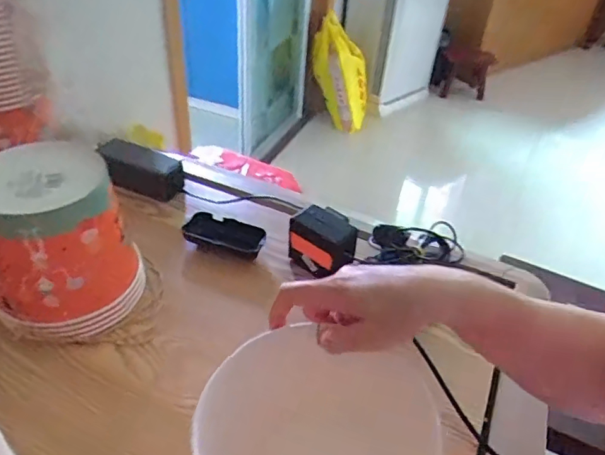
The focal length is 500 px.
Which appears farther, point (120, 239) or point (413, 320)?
point (120, 239)

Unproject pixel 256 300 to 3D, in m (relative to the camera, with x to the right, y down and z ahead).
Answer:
(-0.055, 0.088, 0.594)

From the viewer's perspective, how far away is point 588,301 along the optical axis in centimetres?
112.1

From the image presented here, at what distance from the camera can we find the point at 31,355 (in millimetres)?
514

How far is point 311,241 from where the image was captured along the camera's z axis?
23.77 inches

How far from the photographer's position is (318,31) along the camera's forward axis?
2524mm

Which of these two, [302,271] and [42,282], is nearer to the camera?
[42,282]

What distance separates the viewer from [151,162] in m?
0.748

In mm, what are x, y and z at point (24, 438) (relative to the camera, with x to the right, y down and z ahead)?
(-255, 194, 447)

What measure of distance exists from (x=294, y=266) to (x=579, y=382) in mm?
352

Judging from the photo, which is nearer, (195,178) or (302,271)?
(302,271)

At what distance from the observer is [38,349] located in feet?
1.710

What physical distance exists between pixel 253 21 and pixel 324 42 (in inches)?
17.56

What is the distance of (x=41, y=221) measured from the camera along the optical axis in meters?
0.453

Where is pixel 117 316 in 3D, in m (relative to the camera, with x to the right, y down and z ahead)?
(-0.209, 0.100, 0.556)

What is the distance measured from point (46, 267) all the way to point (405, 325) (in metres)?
0.350

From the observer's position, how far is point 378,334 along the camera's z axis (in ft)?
1.175

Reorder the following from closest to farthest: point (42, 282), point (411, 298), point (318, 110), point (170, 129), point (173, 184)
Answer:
point (411, 298) < point (42, 282) < point (173, 184) < point (170, 129) < point (318, 110)

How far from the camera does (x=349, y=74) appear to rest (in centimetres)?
258.1

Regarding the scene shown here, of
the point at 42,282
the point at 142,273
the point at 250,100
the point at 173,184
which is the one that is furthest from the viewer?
the point at 250,100

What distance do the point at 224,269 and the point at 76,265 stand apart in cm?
17.9

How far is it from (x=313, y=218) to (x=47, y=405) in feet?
1.129

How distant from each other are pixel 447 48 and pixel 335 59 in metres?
0.612
